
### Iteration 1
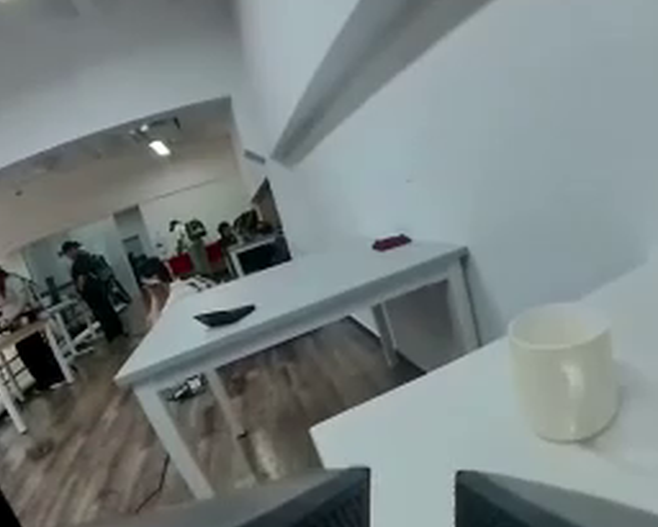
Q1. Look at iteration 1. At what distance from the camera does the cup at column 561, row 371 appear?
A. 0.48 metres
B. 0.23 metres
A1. B

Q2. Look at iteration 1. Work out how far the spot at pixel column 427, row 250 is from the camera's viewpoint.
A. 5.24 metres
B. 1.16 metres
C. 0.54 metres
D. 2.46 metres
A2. B


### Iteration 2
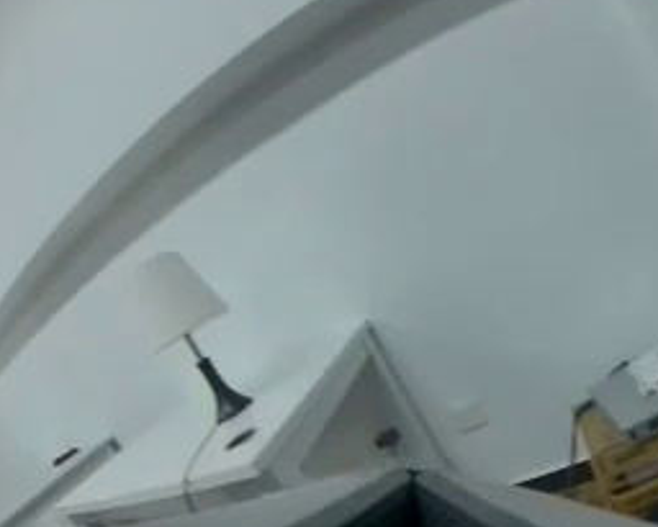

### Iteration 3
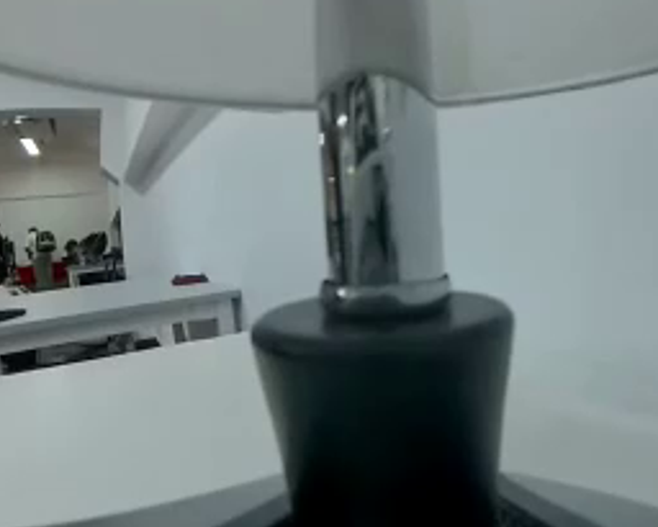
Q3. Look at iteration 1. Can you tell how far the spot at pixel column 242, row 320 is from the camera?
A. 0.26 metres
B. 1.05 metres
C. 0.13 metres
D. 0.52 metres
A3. B

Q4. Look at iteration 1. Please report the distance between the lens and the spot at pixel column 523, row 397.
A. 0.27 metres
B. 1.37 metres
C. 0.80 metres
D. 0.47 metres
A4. A

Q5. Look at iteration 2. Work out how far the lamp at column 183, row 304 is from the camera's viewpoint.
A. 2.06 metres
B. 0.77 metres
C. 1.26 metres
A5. B

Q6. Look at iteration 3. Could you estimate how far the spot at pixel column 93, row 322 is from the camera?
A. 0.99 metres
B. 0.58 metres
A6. A

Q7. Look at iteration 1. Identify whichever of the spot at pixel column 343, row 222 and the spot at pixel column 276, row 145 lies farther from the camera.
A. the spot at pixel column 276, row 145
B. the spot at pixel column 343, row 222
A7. A

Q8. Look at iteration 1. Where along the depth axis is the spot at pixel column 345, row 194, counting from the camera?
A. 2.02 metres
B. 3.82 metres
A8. A

